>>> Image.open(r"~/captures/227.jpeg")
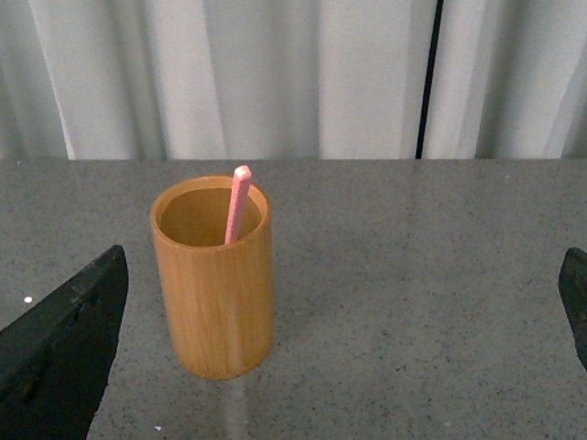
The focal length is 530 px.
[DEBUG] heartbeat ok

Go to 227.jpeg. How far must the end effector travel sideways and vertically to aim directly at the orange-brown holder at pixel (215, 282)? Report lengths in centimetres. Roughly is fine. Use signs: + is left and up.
6, -18

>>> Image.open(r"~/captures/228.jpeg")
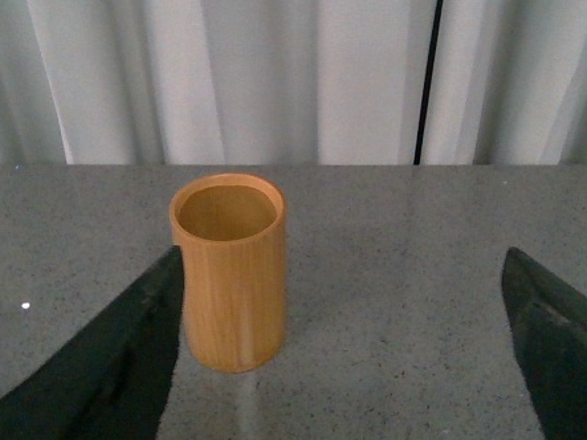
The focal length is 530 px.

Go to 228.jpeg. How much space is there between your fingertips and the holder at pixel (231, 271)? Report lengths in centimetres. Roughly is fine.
25

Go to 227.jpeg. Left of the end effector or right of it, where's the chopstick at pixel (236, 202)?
left

